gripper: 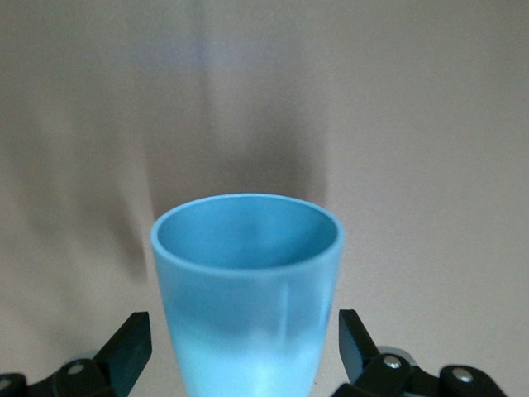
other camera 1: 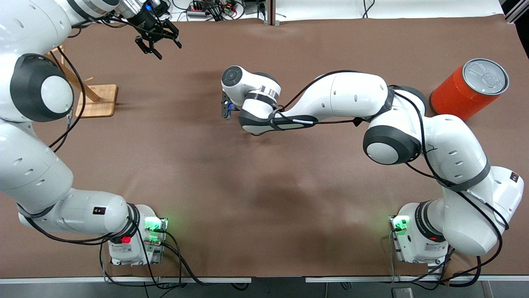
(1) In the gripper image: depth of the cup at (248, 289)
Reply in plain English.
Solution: The cup at (248, 289) sits about 10.9 centimetres away.
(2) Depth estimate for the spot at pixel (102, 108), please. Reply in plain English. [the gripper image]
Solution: Around 16.2 centimetres.
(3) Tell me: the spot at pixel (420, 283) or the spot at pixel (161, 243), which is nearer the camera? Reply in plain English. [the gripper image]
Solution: The spot at pixel (161, 243).
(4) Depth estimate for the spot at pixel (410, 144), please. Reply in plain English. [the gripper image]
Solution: That's 18.8 centimetres.
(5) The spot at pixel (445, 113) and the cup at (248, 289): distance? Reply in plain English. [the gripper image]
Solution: roughly 15.7 centimetres
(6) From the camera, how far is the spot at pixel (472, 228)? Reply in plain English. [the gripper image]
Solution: Its depth is about 20.9 centimetres.
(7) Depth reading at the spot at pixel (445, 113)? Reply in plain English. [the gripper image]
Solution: Around 18.5 centimetres.
